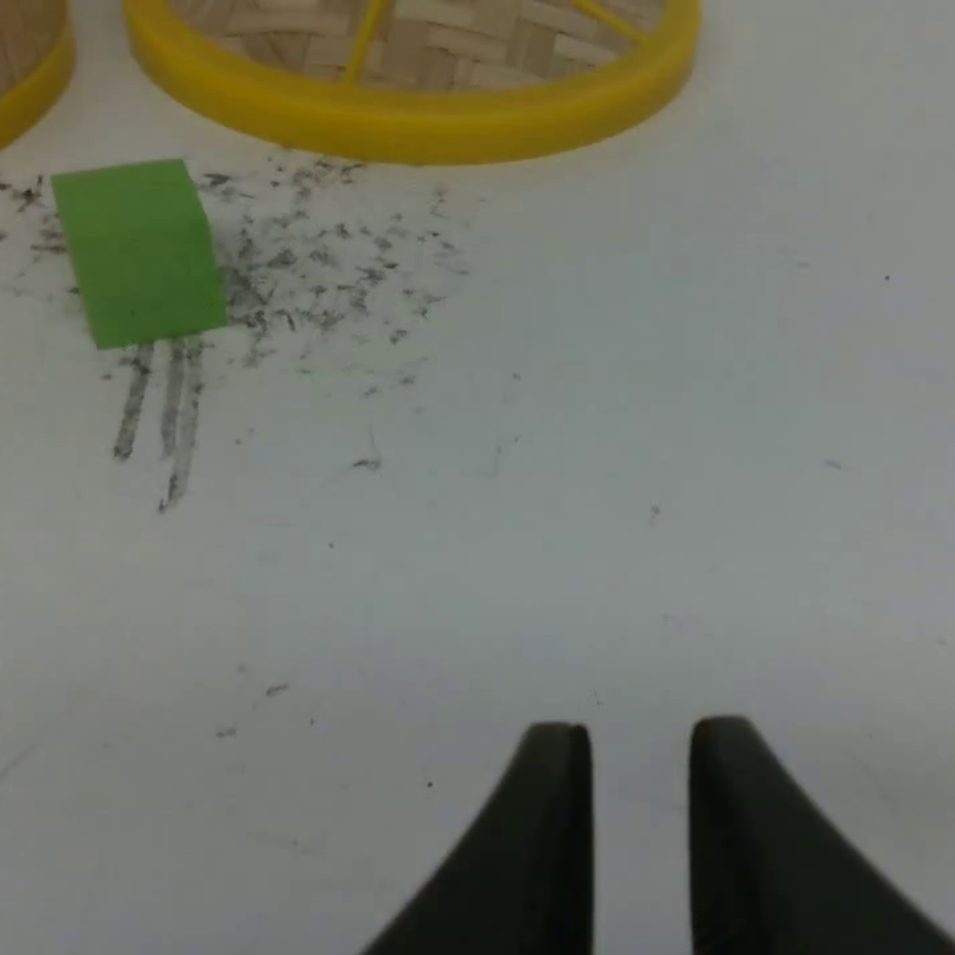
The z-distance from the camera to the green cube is 12 in.
